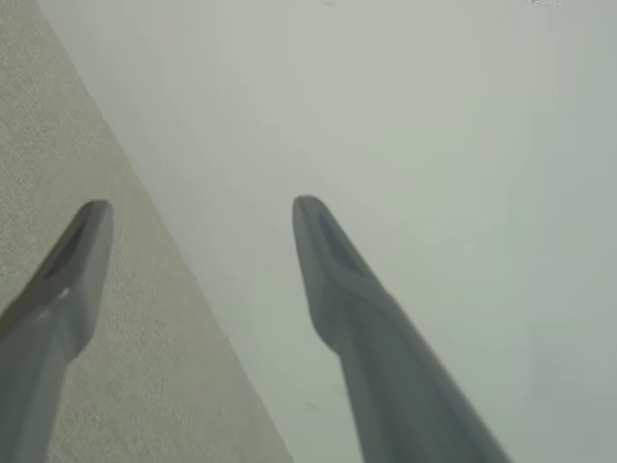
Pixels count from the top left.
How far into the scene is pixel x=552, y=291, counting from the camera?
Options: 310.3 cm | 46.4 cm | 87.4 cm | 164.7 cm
87.4 cm
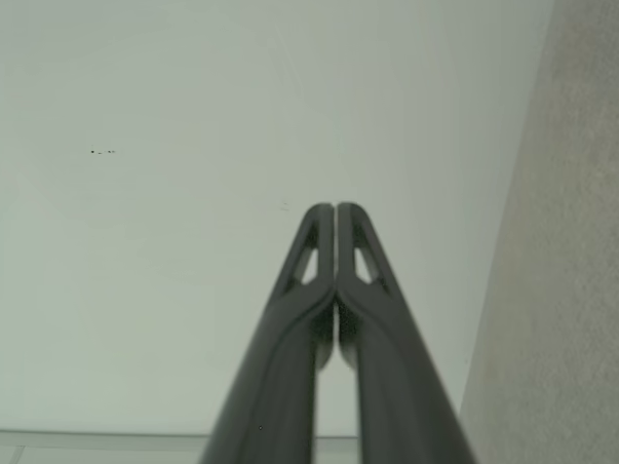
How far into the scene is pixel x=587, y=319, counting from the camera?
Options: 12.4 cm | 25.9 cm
25.9 cm
